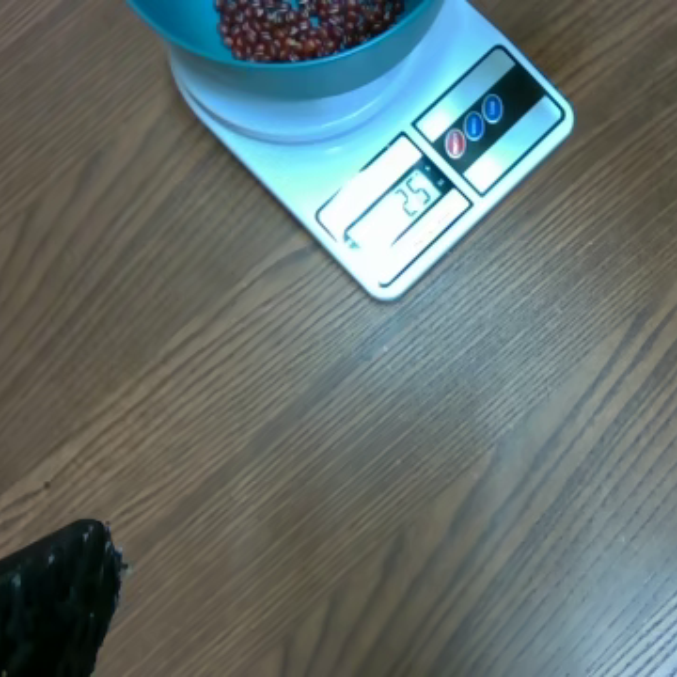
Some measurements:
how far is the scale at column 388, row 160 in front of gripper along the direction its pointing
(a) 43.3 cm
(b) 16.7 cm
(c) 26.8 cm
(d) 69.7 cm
c
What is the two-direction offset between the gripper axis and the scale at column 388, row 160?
Left: 1.4 cm, up: 1.4 cm
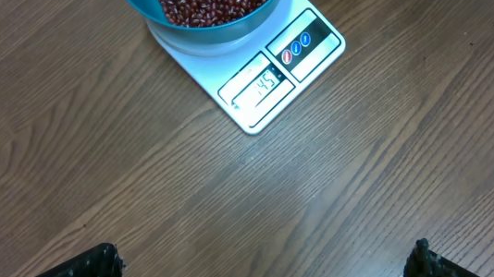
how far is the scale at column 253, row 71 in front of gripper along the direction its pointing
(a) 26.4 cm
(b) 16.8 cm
a
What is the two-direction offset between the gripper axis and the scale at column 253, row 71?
Left: 1.4 cm, up: 1.0 cm
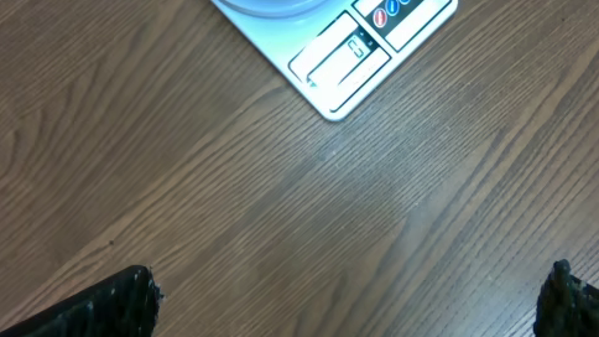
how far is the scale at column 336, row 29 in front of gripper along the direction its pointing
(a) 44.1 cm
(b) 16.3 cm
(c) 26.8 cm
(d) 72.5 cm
c
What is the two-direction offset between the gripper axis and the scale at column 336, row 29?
Left: 1.4 cm, up: 1.4 cm
